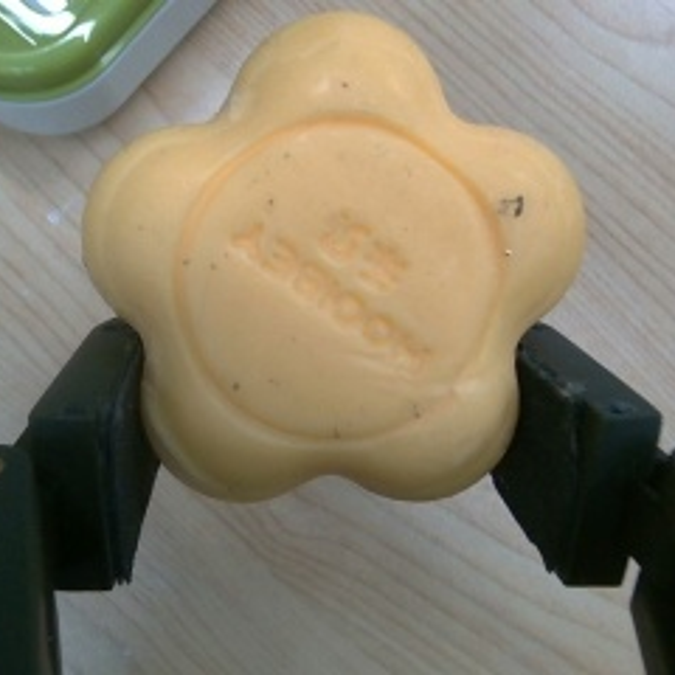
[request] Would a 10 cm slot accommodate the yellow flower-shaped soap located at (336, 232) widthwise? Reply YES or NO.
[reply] YES
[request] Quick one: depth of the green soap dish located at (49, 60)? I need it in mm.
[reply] 114 mm or so.
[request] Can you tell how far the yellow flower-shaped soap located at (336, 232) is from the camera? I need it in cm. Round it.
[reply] Roughly 7 cm from the viewpoint.
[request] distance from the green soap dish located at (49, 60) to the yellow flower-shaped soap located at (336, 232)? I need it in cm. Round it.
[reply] It comes to 8 cm.
